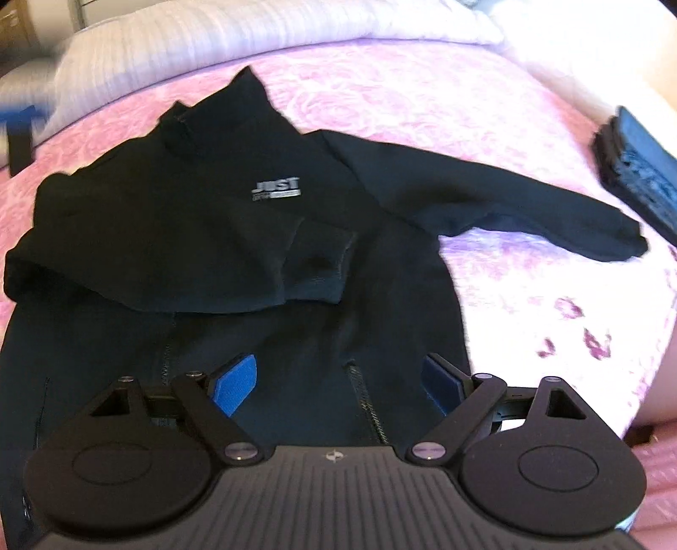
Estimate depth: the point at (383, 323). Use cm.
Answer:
26.7 cm
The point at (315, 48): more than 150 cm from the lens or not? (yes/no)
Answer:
no
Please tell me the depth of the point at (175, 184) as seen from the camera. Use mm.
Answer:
334 mm
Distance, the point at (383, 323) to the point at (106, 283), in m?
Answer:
0.271 m
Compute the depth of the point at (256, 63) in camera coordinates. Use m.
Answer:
0.557 m
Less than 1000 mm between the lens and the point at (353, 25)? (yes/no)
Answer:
yes
